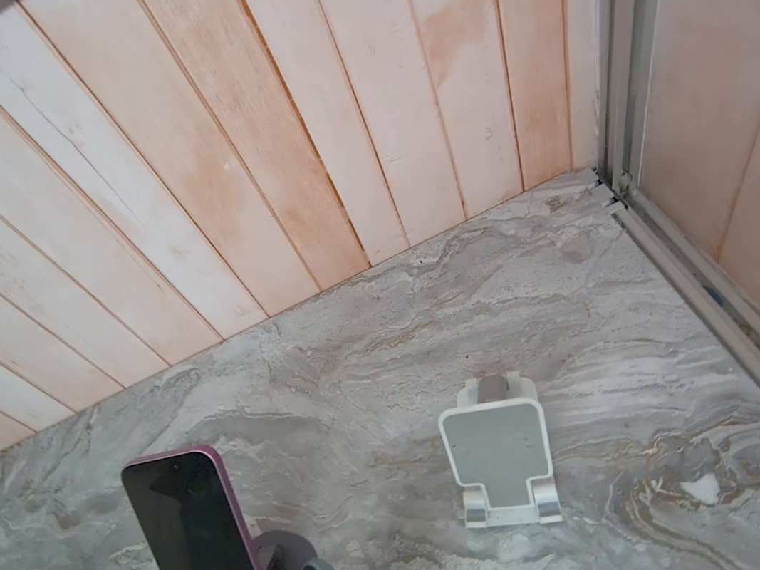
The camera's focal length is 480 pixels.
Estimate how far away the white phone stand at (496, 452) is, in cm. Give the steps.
True size: about 6.5 cm
Endpoints: (449, 461), (548, 444)
Size in the image = sqrt((548 - 449)^2 + (461 - 444)^2) = 100 px
Depth = focal length * true size / size in the image = 480 * 6.5 / 100 = 31.2 cm
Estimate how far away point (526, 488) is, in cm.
33.3
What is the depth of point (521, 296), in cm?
44.8
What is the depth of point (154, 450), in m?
0.520
